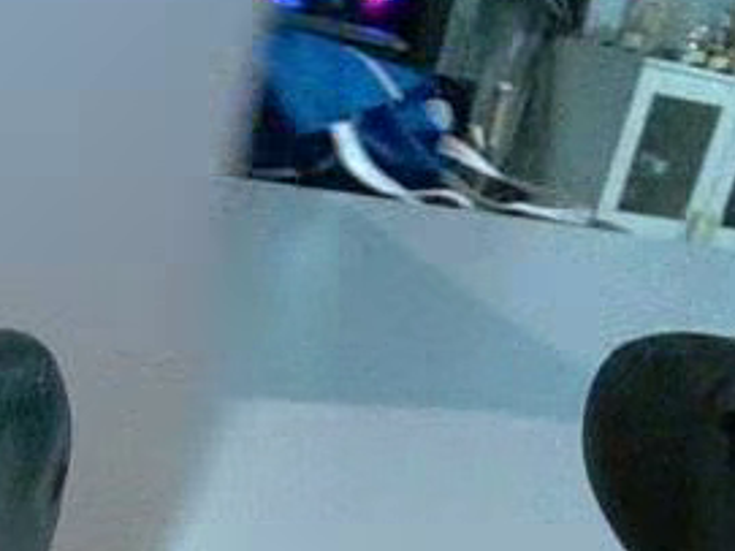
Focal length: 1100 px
Q: How much more depth does the spot at [61, 90] have than the spot at [652, 384]? Report lengths in cm.
A: about 15.6 cm
Q: I want to know how far the spot at [202, 112] is from the spot at [652, 384]. Report lengths in cm.
A: about 19.2 cm
Q: How far does the spot at [6, 123] lie from the point of view of this shot? Report lengths in cm.
A: about 25.0 cm
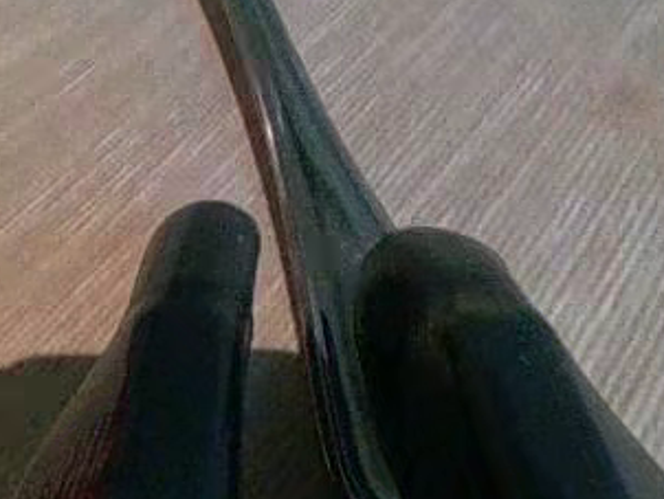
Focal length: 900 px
Q: I want to know how far the spot at [322, 174] is from the spot at [335, 453]. Report lengths in cm.
A: about 4.2 cm
Q: How far does the spot at [300, 93] lie from the point of view of this shot? Report lengths in cm.
A: about 13.3 cm
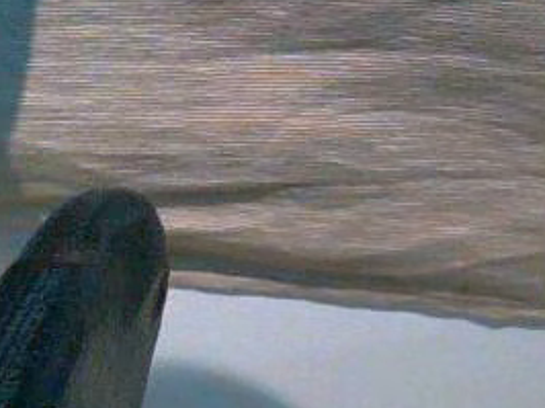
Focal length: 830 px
Q: I want to know how far the spot at [56, 171] is from the spot at [78, 234]. Report lengths in cm.
A: about 20.8 cm
Q: How far does the spot at [56, 171] lie from the point of view of this shot? Report lengths in cm.
A: about 28.4 cm
